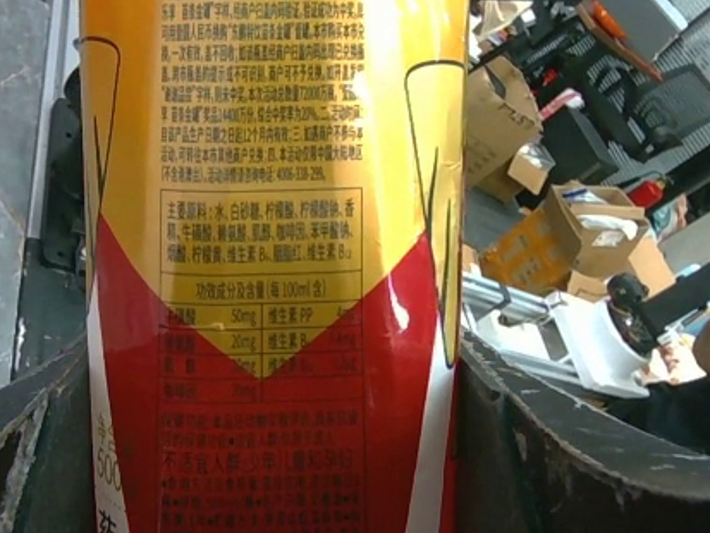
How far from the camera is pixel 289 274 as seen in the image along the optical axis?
96 millimetres

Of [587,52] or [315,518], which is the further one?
[587,52]

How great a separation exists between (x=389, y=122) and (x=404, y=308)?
27mm

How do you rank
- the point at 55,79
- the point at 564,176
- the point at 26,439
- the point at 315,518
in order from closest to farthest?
the point at 26,439 → the point at 315,518 → the point at 55,79 → the point at 564,176

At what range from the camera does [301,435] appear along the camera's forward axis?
9.8cm

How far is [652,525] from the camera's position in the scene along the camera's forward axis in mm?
63

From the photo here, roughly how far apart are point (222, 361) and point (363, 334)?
21mm

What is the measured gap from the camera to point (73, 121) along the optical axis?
592 mm

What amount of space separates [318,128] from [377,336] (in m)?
0.03

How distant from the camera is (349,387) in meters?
0.10

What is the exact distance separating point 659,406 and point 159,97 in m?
1.07

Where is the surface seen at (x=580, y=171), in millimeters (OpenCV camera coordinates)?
(1059, -455, 3284)

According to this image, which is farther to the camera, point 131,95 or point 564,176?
point 564,176

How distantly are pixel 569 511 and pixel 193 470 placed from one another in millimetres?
51

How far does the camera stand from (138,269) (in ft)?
0.32

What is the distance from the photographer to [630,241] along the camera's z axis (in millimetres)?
2622

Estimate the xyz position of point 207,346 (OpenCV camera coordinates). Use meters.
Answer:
(-0.021, 0.011, 0.096)

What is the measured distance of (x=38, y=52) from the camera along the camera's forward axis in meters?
0.66

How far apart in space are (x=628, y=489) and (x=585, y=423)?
26 mm

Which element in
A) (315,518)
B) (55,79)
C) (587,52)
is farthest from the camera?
(587,52)

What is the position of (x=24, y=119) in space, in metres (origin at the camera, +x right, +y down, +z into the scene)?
(-0.309, -0.138, 0.598)

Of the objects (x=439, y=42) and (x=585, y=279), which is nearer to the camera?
(x=439, y=42)

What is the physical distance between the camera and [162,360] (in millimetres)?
97
